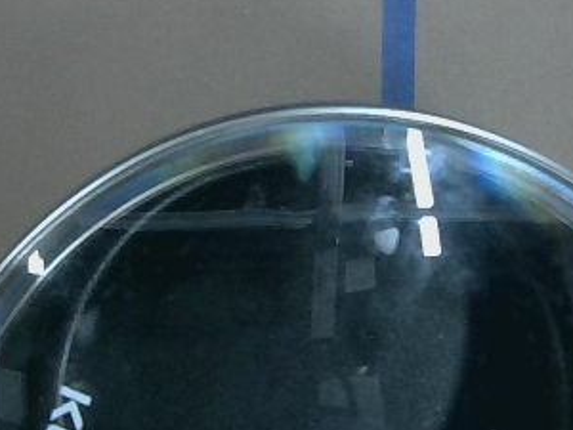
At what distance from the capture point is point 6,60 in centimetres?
25.8

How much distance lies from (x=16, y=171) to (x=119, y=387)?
7.9cm

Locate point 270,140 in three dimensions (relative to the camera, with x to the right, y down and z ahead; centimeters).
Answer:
(-0.4, -1.8, 20.7)

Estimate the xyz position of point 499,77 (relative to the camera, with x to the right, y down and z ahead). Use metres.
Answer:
(0.064, -0.041, 0.264)

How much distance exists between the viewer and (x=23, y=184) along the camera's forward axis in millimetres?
261

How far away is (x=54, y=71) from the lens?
0.26 m

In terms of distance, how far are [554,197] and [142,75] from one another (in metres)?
0.12

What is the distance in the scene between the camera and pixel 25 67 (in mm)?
259

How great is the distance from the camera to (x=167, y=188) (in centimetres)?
20.9

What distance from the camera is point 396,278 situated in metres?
0.22

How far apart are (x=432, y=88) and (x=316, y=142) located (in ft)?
0.23

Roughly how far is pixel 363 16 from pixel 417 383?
107mm

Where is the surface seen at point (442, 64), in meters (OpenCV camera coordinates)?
(0.047, -0.045, 0.263)

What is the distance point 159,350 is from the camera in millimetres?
221

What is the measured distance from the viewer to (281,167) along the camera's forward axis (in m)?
0.21

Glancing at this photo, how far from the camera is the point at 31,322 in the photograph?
20.8 centimetres
